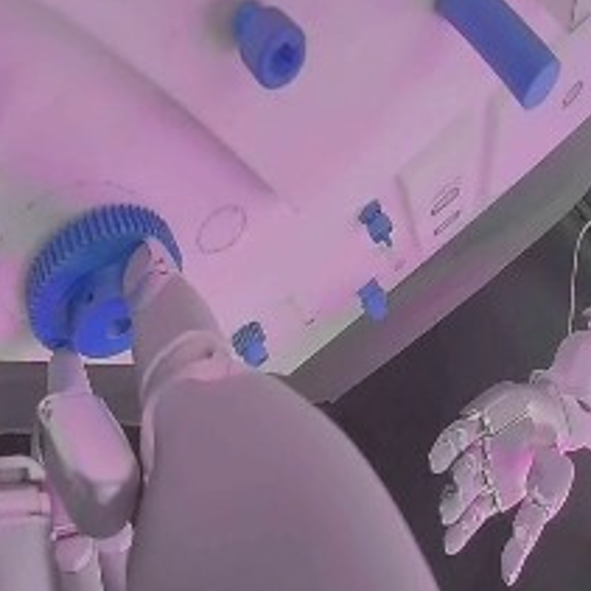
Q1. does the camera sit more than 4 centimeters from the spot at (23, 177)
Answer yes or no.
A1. Yes.

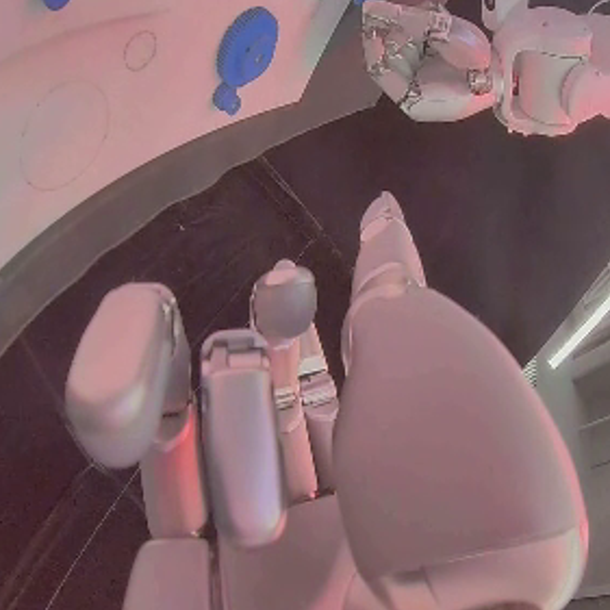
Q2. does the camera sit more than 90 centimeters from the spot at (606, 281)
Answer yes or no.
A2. Yes.

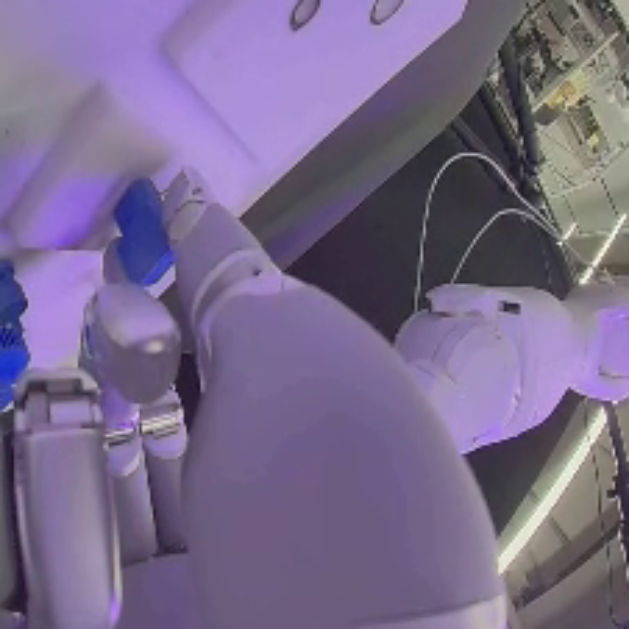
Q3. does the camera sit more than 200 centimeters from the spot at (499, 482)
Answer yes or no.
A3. No.

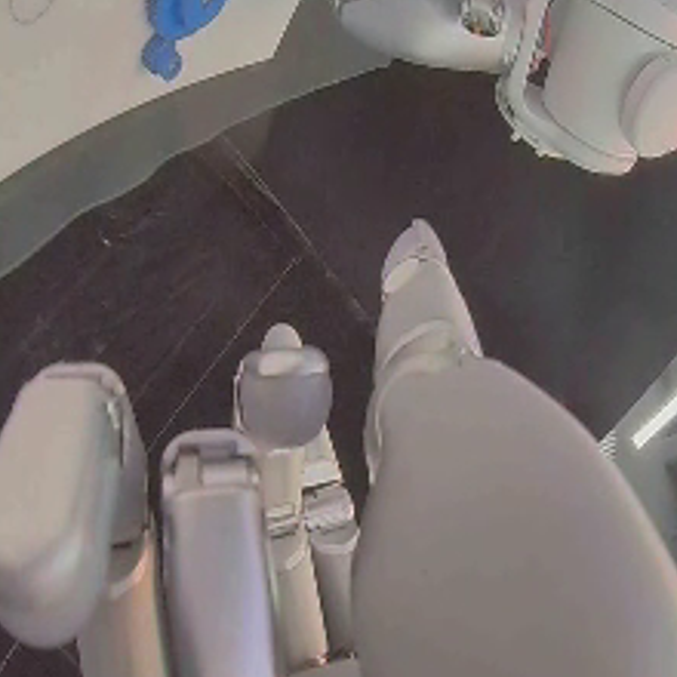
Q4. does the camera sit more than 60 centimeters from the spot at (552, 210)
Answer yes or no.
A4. Yes.

